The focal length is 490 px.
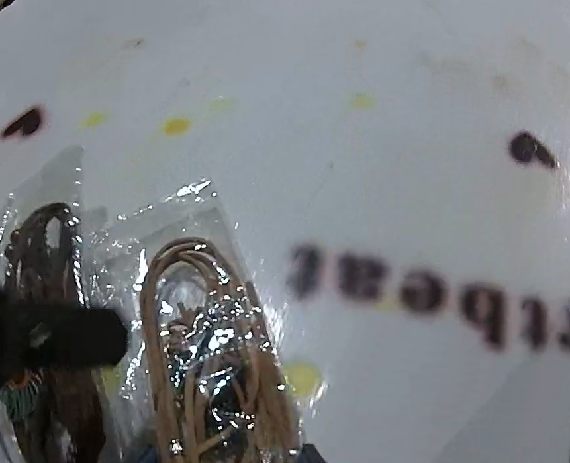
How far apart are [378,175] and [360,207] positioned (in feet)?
0.072

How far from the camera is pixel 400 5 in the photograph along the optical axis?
1.074 ft

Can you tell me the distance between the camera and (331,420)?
0.168 metres

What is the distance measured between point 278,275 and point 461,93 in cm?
16.1

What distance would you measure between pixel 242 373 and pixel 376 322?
0.066 meters

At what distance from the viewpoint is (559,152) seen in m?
0.244

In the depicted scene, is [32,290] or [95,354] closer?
[95,354]

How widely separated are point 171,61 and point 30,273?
0.178 m

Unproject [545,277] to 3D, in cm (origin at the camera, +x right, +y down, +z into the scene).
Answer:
(11.8, 1.5, 20.0)

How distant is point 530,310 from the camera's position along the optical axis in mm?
191

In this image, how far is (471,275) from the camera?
7.91 inches

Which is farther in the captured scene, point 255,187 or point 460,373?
point 255,187

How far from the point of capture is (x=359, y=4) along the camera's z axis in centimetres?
32.7

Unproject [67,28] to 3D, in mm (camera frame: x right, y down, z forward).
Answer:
(-160, -166, 336)

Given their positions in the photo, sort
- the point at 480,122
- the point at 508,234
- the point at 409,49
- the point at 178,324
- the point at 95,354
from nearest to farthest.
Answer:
the point at 95,354
the point at 178,324
the point at 508,234
the point at 480,122
the point at 409,49

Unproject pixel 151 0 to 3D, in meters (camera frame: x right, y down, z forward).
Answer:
(-0.096, -0.186, 0.347)

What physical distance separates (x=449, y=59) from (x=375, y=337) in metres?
0.196

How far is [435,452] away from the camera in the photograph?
0.159 m

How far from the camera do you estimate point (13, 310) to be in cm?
9.2

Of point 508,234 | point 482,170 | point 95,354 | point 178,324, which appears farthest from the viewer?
point 482,170

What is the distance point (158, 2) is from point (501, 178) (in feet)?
0.897

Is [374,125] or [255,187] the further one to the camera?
[374,125]

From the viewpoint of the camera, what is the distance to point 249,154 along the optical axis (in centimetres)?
24.2
